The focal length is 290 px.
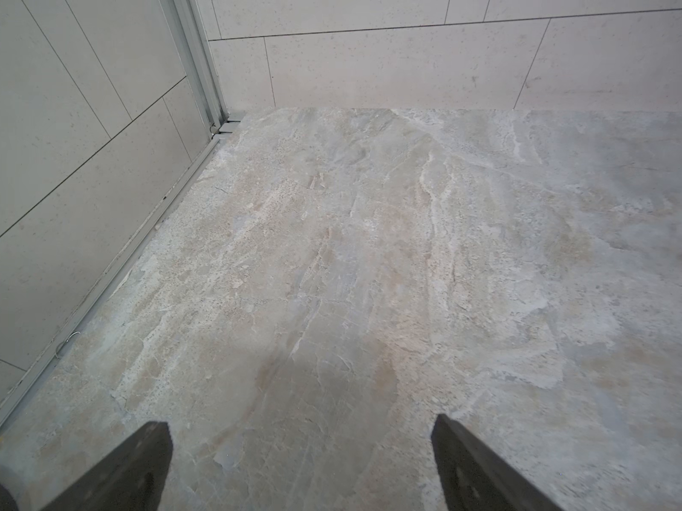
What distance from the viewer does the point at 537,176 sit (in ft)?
0.910

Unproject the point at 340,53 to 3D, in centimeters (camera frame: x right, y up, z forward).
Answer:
(-0.4, 22.6, 35.5)

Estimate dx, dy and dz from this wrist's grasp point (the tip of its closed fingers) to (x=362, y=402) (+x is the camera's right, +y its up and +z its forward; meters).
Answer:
(0.024, -0.024, 0.070)

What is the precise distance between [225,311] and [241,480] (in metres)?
0.099

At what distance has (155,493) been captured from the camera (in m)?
0.074

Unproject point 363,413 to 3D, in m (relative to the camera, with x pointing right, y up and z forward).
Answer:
(0.011, -0.083, 0.159)

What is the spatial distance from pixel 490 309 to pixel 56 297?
359mm

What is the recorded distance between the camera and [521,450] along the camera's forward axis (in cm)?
15.1

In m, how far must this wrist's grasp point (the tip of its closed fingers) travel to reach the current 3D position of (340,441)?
0.071

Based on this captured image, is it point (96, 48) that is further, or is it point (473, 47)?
point (473, 47)

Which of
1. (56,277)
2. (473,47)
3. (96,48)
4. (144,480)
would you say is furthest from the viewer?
(473,47)

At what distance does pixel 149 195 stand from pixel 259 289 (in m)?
0.224

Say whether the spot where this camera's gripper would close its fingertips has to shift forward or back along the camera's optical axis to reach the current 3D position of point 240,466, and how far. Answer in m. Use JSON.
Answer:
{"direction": "forward", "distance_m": 0.050}

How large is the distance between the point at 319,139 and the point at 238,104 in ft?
0.571

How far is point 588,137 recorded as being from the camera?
0.311 m

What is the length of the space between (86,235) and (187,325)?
0.168m

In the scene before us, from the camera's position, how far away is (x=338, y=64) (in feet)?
1.191

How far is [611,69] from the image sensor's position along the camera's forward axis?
0.334m

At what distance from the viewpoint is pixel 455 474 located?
0.083m

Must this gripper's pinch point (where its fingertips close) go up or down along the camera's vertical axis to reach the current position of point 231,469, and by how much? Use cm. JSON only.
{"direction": "down", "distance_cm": 5.2}

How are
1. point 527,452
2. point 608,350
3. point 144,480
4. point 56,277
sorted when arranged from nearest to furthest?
point 144,480 → point 527,452 → point 608,350 → point 56,277

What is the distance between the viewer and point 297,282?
21.2 cm

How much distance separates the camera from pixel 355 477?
0.461 ft

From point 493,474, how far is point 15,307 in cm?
33.3

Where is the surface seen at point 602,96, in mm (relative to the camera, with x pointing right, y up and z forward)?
(270, 155, 349)

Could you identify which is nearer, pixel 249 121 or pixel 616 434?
pixel 616 434

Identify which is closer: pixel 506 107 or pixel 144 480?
pixel 144 480
